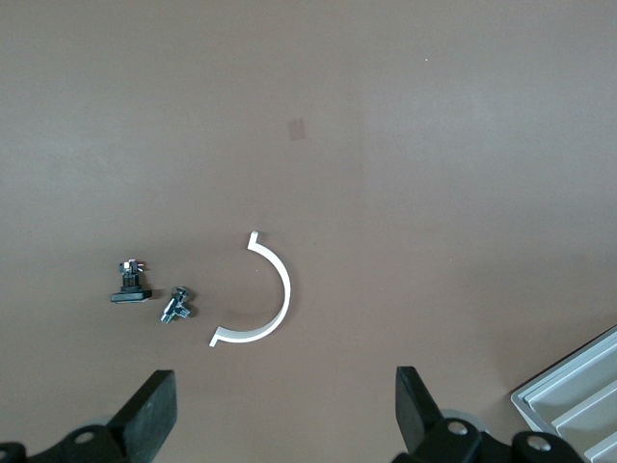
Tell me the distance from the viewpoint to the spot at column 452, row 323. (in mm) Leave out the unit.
613
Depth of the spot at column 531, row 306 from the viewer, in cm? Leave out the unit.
60.9
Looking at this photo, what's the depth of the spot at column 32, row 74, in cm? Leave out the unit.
54.0
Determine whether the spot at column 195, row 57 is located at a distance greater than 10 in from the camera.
yes
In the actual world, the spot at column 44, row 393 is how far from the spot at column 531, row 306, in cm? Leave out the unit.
82.4
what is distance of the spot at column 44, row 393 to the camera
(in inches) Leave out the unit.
24.5
